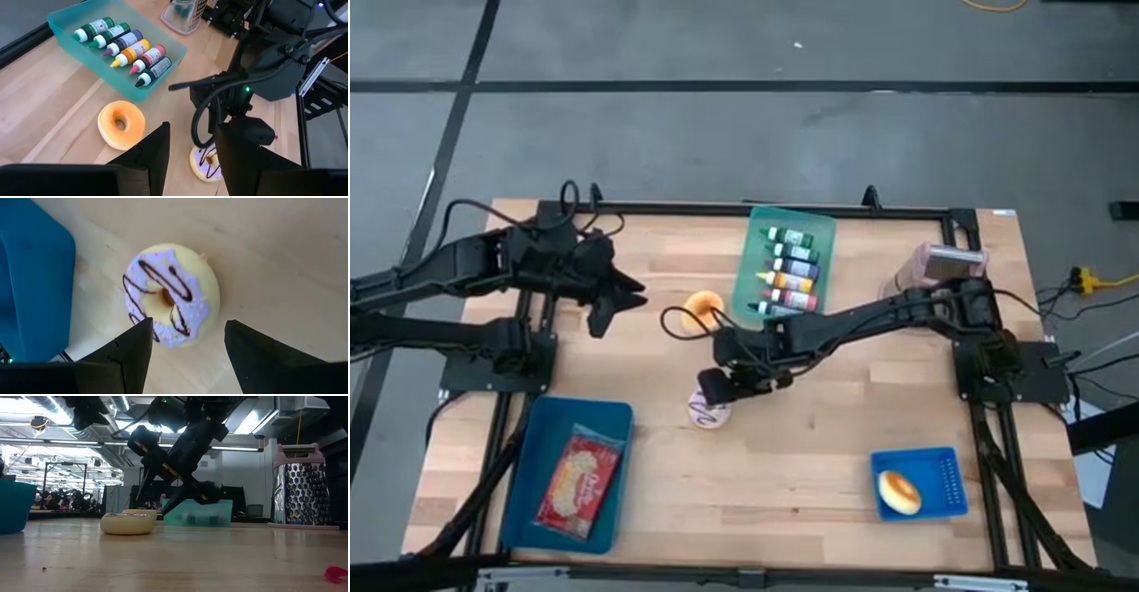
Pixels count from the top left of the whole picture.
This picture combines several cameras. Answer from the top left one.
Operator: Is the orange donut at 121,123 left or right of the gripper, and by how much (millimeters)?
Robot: left 117
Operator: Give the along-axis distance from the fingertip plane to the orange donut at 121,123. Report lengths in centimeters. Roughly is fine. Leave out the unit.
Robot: 21
